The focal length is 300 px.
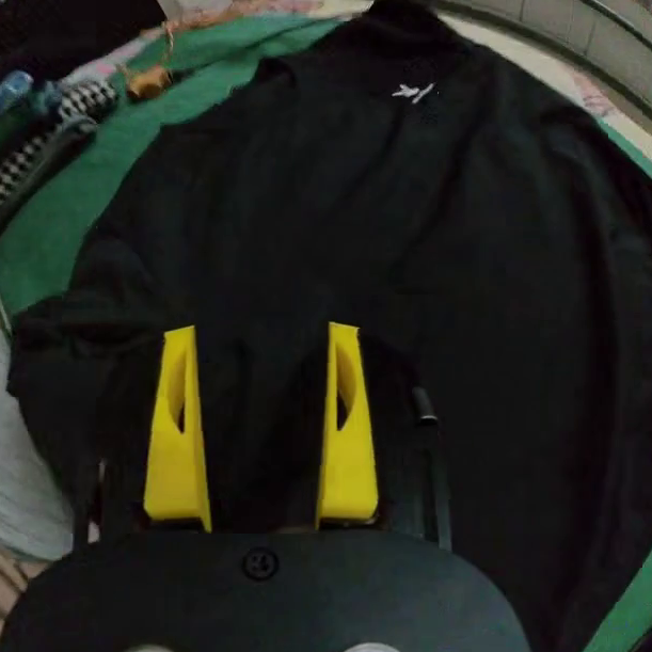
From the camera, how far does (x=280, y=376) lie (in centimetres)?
23.8

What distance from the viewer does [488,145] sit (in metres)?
0.297

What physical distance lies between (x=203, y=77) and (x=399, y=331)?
63.8 cm

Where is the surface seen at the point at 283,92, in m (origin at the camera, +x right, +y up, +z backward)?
(-0.047, 0.343, -0.364)

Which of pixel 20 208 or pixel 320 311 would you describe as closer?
pixel 320 311

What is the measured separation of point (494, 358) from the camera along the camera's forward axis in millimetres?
243

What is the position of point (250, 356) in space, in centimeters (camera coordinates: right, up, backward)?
(-6.3, -2.6, -24.4)

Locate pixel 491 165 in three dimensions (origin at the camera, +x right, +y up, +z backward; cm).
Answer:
(19.1, 17.5, -29.0)

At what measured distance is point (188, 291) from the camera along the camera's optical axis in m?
0.270

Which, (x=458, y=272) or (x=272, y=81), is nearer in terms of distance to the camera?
(x=458, y=272)

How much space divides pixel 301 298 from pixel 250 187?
0.149 metres

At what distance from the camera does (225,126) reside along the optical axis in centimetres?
35.2

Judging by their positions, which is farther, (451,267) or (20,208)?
(20,208)

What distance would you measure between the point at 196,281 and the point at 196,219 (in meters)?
0.080

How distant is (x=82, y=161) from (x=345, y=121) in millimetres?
512

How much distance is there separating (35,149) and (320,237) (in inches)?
24.31

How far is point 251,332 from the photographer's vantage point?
252 millimetres

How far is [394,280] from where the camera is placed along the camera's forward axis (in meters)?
0.267

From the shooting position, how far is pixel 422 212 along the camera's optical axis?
0.281 metres

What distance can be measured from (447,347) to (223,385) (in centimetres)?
19.1

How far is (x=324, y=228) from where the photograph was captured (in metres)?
0.283
